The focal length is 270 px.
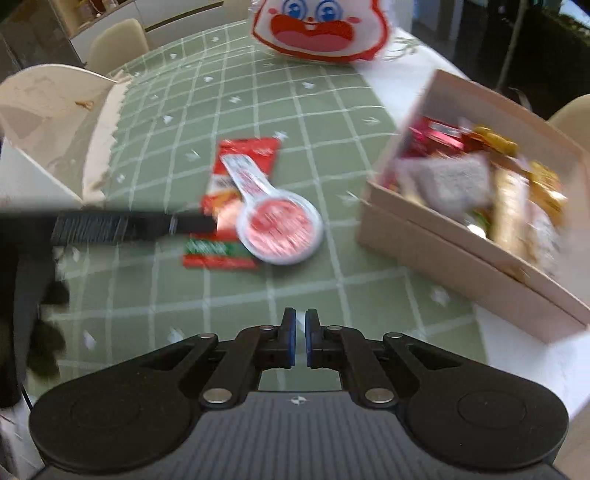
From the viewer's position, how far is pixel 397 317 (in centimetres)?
17.8

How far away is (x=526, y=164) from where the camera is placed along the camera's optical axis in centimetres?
18.2

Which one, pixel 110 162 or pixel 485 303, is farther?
pixel 110 162

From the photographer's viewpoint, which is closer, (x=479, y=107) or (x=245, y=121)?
(x=479, y=107)

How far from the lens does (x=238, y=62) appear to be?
377 millimetres

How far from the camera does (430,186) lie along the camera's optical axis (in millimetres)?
166

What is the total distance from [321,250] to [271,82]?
267 millimetres

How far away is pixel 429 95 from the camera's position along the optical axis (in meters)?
0.232

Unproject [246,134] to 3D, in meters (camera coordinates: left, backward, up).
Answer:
(0.056, -0.279, 0.126)

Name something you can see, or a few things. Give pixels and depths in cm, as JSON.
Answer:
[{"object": "box", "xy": [461, 254], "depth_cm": 14.4}]

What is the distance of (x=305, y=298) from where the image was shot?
191 millimetres

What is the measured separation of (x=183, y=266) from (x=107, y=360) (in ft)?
0.364

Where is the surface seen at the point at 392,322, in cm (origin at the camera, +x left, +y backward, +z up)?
(-6.5, -17.6, -5.0)

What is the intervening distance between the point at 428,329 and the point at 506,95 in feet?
8.001

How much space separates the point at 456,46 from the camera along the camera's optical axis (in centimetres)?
148.6

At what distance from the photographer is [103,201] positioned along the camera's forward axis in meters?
0.264

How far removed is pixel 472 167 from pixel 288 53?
0.316 m

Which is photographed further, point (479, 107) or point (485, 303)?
point (479, 107)
